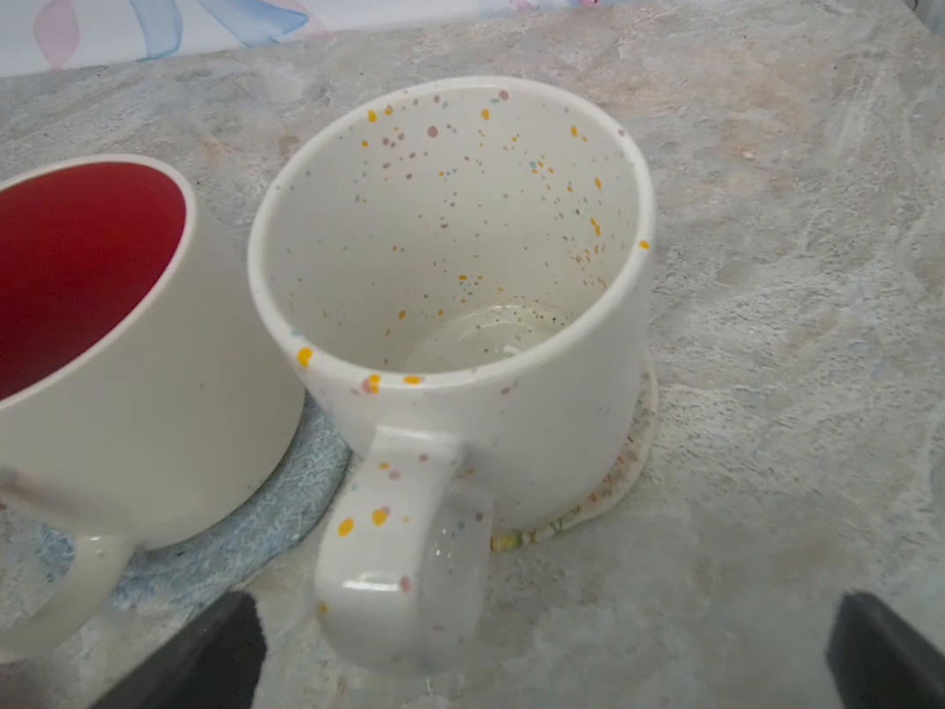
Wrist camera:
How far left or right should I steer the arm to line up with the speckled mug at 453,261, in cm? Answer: left 2.9
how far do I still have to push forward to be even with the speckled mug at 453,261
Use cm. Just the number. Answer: 12.2
